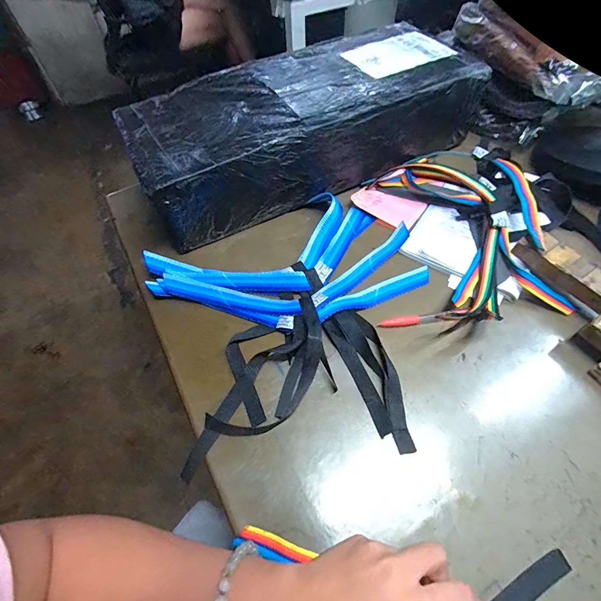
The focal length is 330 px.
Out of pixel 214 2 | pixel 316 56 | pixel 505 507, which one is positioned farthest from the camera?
pixel 214 2

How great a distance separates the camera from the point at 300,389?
0.355 m

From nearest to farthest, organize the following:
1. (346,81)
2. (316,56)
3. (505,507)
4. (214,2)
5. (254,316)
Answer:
(505,507)
(254,316)
(346,81)
(316,56)
(214,2)

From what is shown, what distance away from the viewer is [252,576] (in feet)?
0.791

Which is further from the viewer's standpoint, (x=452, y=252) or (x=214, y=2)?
(x=214, y=2)

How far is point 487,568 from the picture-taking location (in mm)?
272

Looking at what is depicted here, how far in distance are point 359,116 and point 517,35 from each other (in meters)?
0.310

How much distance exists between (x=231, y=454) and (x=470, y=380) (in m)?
0.261

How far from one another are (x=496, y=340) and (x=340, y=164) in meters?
0.306

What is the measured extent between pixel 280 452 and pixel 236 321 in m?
0.157

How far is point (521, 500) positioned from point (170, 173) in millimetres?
485

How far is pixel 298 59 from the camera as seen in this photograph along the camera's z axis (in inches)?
20.16

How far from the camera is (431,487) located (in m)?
0.306

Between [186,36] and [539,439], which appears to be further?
[186,36]

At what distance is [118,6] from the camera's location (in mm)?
1578

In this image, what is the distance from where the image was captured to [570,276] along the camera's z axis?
0.381m

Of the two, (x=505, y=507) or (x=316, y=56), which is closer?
(x=505, y=507)

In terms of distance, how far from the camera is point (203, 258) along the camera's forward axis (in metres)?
0.489

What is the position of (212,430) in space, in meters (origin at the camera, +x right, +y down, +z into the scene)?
(-0.089, 0.131, 0.337)

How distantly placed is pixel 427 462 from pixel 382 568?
11.5cm

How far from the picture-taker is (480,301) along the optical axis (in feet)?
1.259

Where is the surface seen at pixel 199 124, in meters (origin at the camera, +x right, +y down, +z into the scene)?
(-0.132, -0.230, 0.439)

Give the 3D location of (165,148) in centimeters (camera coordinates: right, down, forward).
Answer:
(-16.5, -18.6, 41.0)
